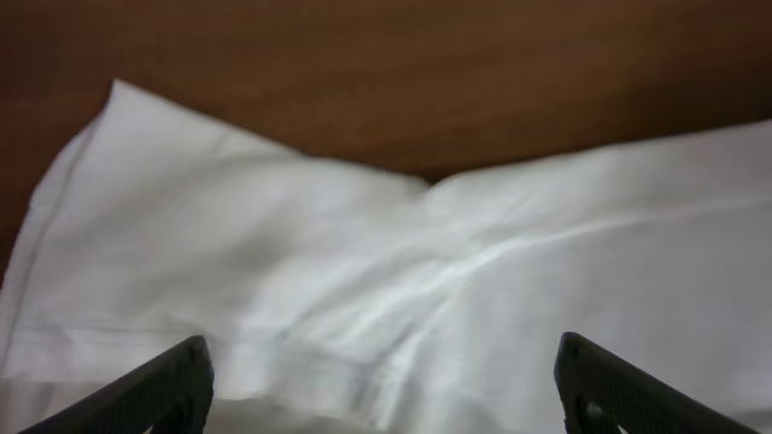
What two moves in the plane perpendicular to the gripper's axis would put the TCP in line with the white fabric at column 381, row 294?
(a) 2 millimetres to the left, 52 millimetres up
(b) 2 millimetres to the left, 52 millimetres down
(b) 2 millimetres to the left, 52 millimetres down
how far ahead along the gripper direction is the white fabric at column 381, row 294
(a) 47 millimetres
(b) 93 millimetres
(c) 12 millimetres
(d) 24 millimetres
(b) 93 millimetres
